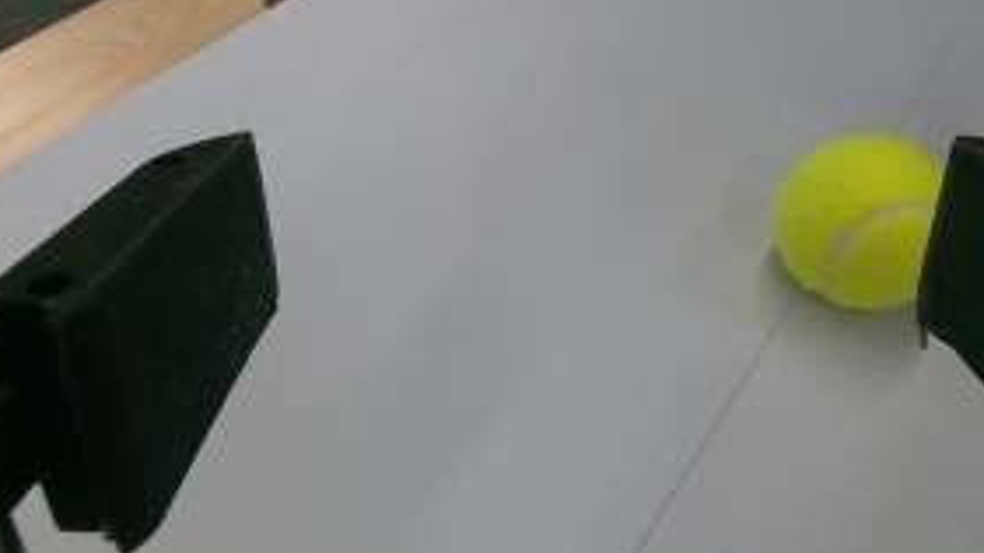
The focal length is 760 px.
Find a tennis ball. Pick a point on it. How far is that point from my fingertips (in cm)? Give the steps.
Where the fingertips would meet: pixel (582, 205), depth ≈ 10.8 cm
Tennis ball: pixel (856, 197), depth ≈ 26.5 cm
Forward = object depth - fingertip depth = 26.5 - 10.8 = 15.7 cm
Right of the fingertips ≈ 10.3 cm
Down from the fingertips ≈ -1.0 cm
Distance = sqrt(forward^2 + right^2 + down^2) = sqrt(15.7^2 + 10.3^2 + (-1.0)^2) = 18.8 cm
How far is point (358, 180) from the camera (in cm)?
33.0
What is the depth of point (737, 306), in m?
0.30
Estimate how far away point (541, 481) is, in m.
0.25
